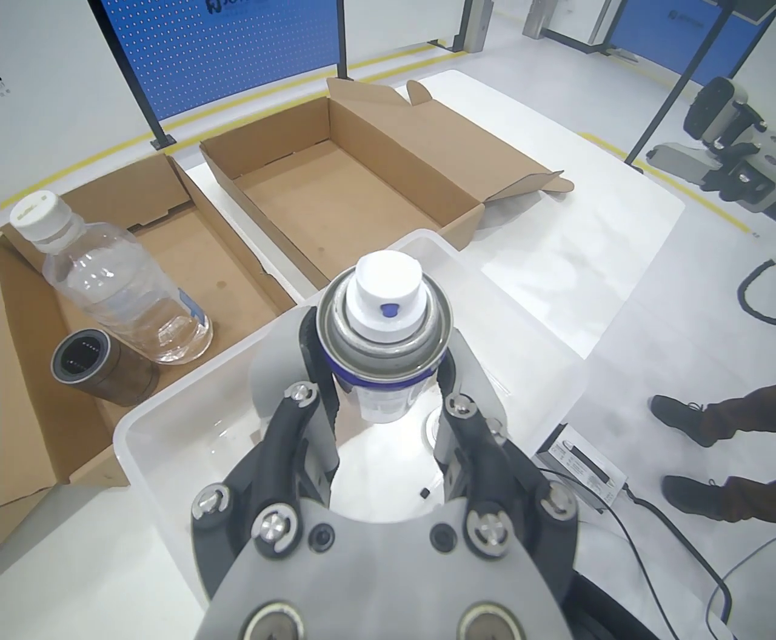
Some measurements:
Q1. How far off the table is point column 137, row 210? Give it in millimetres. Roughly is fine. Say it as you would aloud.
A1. twenty-six millimetres

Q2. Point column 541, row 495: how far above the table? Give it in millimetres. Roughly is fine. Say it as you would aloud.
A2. two hundred seventeen millimetres

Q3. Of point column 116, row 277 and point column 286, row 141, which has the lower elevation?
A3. point column 286, row 141

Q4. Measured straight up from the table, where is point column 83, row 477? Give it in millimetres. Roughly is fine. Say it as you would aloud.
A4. sixty-four millimetres

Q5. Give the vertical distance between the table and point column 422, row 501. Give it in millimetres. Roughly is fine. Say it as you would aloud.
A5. zero millimetres

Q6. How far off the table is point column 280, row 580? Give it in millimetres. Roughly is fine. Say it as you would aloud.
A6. two hundred twenty-six millimetres

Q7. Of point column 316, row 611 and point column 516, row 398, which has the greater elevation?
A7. point column 316, row 611

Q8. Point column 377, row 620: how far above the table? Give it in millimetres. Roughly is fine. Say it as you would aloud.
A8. two hundred thirty-one millimetres

